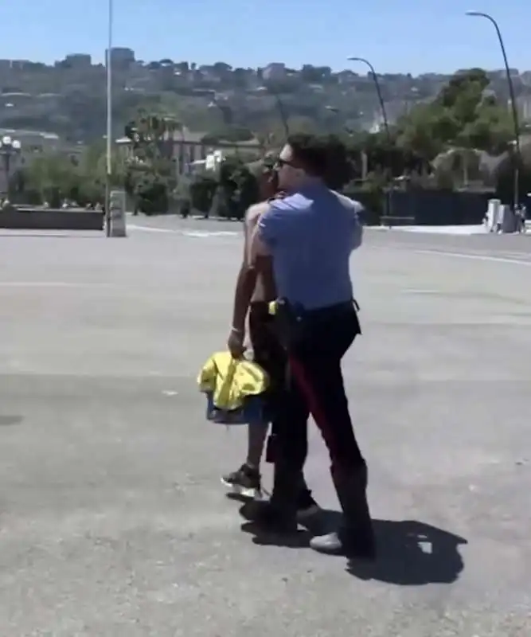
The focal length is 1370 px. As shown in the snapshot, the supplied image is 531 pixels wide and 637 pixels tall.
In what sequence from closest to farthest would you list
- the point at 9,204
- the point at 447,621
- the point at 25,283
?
1. the point at 447,621
2. the point at 25,283
3. the point at 9,204

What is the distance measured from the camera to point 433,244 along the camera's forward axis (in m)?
43.7

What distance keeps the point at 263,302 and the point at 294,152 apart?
0.84 meters

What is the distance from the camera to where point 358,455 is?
5.63m

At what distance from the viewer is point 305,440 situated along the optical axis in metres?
5.93

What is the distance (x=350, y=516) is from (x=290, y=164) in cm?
146

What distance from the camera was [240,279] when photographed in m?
6.14

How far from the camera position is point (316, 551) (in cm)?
575

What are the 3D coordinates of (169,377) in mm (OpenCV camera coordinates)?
(-758, 467, 10789)

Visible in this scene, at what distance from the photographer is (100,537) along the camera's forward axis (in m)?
5.93

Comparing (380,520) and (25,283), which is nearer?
(380,520)

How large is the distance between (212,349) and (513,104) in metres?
57.7

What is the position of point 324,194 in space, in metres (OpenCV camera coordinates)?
(0.24, -0.50, 5.55)

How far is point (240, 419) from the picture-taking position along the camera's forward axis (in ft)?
19.5

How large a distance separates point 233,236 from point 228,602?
45871 millimetres

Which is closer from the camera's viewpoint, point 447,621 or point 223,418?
point 447,621

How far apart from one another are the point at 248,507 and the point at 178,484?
72 centimetres

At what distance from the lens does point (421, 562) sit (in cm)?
562

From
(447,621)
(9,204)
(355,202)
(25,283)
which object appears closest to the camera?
(447,621)

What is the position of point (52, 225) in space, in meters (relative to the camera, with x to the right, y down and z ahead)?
(-8.84, -3.84, 56.84)

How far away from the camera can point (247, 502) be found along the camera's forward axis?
21.6 ft

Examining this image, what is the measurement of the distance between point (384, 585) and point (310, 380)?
86cm

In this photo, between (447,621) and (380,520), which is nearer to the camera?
(447,621)
